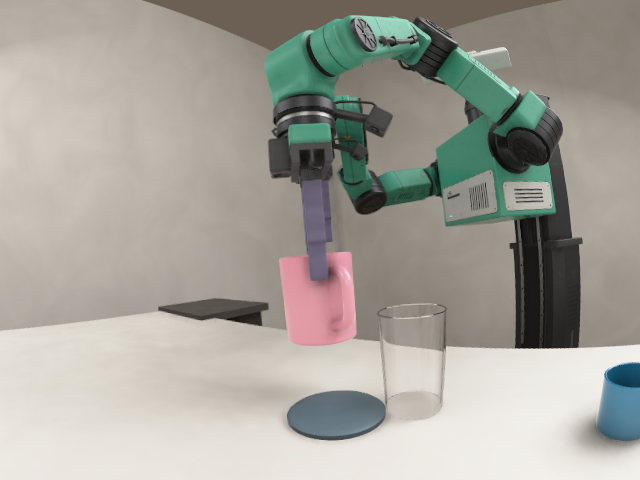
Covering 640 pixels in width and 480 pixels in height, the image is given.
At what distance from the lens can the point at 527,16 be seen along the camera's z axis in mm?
1740

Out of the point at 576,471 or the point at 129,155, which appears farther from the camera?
the point at 129,155

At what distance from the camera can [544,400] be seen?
263mm

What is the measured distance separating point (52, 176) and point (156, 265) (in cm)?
74.1

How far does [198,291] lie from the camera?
1.832 metres

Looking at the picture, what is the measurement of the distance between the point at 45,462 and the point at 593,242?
2492mm

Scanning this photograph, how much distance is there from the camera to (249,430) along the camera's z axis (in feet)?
0.962

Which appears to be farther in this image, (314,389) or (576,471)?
(314,389)

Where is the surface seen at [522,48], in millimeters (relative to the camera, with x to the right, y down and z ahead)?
(1484, -1403, 1816)

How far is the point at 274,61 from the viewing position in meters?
0.323

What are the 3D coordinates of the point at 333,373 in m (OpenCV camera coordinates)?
(0.019, 0.193, 0.450)

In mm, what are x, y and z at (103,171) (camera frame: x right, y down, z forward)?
(-1117, -353, 1426)

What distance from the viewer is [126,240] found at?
1515 millimetres

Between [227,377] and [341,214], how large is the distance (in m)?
2.521

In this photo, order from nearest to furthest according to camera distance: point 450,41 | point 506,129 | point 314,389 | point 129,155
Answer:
point 314,389
point 450,41
point 506,129
point 129,155

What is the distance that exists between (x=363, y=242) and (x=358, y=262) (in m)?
0.179

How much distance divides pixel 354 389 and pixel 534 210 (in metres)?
0.494

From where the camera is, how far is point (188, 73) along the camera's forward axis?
72.47 inches

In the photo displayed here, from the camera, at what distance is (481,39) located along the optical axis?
2008mm

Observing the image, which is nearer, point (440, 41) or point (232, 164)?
point (440, 41)

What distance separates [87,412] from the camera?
29.5 cm

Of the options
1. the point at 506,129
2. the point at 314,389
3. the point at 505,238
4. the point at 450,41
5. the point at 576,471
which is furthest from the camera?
the point at 505,238

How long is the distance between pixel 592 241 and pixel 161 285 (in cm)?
264.1
